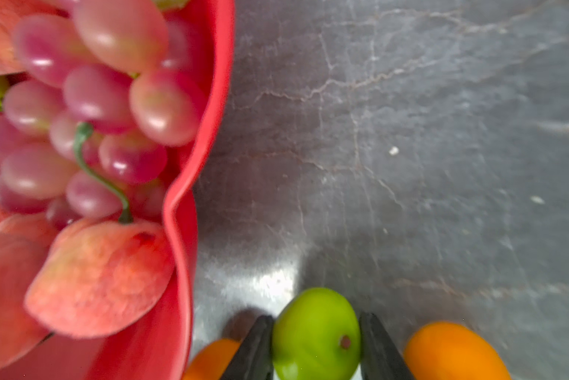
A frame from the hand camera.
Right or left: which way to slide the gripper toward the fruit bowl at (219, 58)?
For the fruit bowl at (219, 58), it's left.
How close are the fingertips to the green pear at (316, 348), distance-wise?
1.9 centimeters in a straight line.
